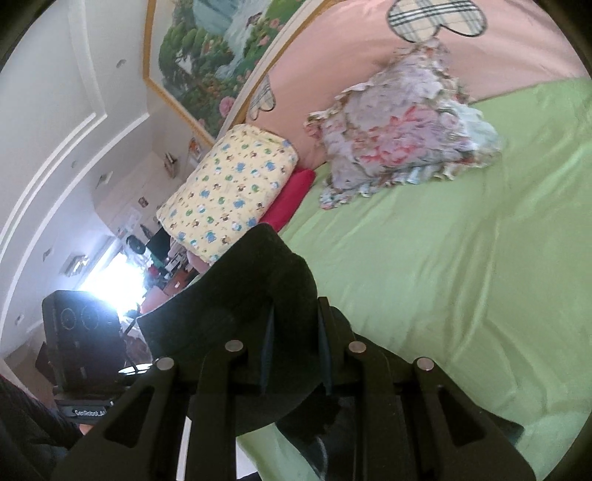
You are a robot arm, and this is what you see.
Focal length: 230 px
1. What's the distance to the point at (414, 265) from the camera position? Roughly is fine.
Approximately 0.27m.
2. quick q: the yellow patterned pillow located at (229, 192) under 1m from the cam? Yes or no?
yes
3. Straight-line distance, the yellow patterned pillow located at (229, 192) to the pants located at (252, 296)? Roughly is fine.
roughly 0.64m
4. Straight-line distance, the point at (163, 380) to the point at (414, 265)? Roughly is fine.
About 0.29m, straight-line.
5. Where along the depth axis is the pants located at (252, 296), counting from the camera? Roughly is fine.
0.12m, roughly.
